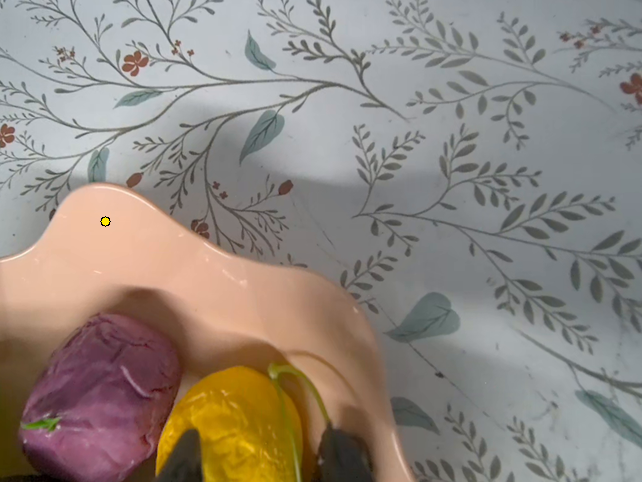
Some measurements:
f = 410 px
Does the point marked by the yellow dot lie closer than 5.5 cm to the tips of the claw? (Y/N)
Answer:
N.
